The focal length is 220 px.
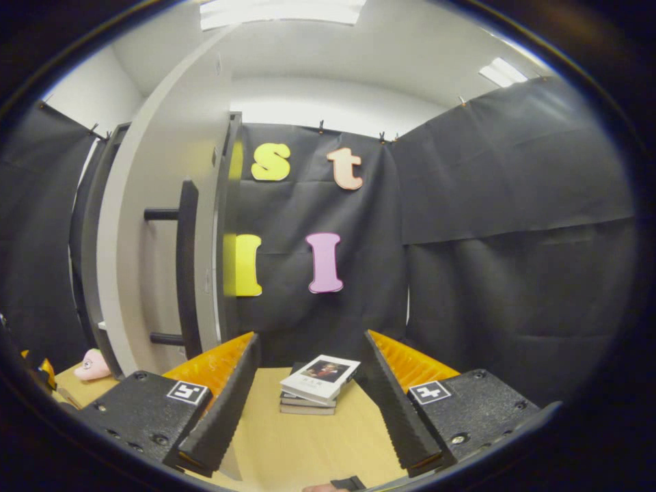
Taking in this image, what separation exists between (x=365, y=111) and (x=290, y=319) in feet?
4.53

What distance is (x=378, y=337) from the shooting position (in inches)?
5.42

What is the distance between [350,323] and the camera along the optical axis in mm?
923

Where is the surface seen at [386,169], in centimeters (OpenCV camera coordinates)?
(31.0, -45.2, 104.8)

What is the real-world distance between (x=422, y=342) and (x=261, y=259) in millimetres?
816

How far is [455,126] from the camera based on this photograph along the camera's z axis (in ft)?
2.29

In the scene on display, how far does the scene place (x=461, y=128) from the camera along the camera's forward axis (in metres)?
0.67

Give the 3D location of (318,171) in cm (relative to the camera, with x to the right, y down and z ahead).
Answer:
(-3.9, -40.8, 100.3)

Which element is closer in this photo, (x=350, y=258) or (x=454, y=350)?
(x=454, y=350)

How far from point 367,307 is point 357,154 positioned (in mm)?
865

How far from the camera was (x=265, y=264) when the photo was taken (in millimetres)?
866

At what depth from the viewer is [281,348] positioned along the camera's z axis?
0.83m

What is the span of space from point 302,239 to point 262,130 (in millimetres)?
686

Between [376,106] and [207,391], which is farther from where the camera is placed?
[376,106]

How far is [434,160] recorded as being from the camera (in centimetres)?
82.1

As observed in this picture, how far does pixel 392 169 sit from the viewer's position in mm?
1040

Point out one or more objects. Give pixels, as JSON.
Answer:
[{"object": "cabinet door", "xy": [157, 225]}]
